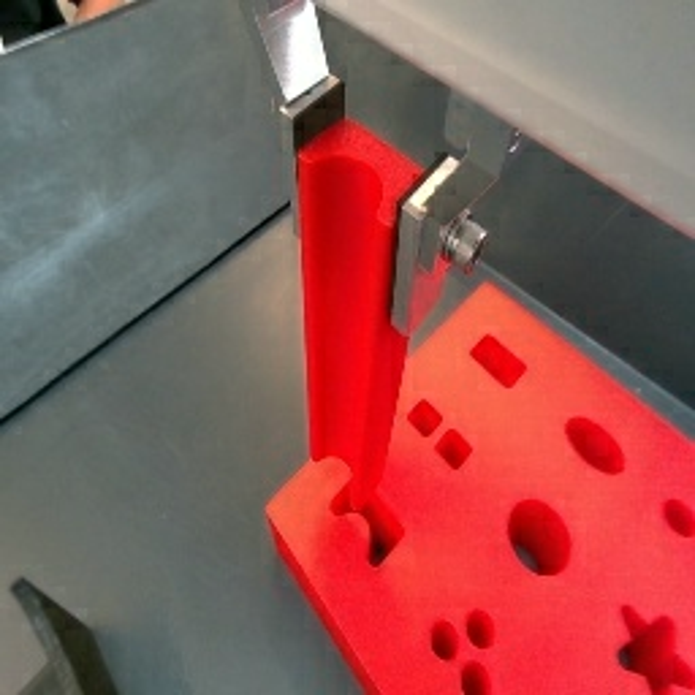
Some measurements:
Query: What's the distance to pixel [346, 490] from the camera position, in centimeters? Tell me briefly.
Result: Pixel [346, 490] has a depth from the camera of 26.4 centimeters.
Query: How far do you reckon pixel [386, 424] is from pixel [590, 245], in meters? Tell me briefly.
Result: Straight-line distance, pixel [386, 424] to pixel [590, 245]: 0.271 meters.
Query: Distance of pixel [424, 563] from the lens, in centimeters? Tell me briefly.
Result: From the lens, pixel [424, 563] is about 23.8 centimeters away.
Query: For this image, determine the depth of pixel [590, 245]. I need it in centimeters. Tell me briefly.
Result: The camera sees pixel [590, 245] at a depth of 35.3 centimeters.
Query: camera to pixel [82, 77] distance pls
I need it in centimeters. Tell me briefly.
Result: From the viewpoint of this photo, pixel [82, 77] is 39.7 centimeters away.
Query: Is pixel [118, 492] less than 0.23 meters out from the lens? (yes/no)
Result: No.
